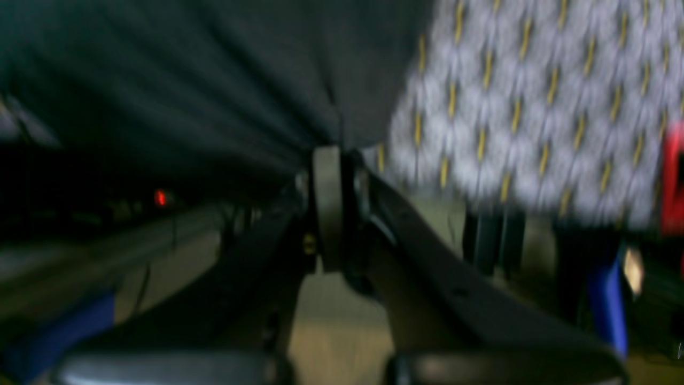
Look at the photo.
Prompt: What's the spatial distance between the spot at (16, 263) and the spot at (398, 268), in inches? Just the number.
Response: 12.7

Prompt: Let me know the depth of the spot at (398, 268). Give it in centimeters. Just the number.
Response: 7.5

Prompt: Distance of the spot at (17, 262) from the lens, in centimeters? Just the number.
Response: 23.4

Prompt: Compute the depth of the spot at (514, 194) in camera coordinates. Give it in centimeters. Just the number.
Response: 18.2

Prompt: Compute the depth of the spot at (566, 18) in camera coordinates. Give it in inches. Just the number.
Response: 6.7

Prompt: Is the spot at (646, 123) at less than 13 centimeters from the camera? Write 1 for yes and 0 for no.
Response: 0

